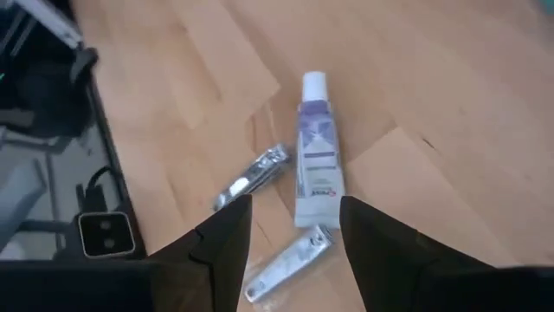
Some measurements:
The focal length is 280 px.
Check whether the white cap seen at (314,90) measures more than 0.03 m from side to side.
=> no
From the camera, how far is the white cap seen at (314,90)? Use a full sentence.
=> The white cap seen at (314,90) sits 18.1 cm from the camera.
